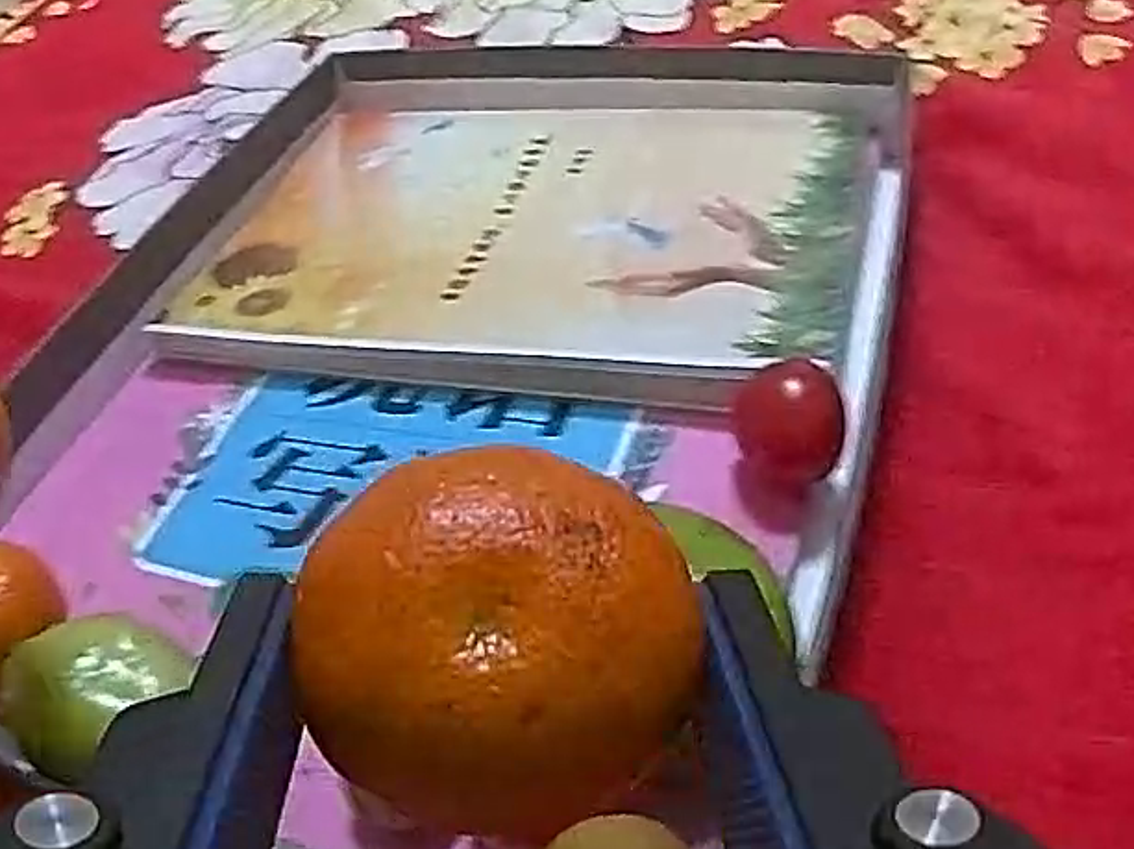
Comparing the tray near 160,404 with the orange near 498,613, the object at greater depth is the tray.
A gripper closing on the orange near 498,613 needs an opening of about 4 centimetres.
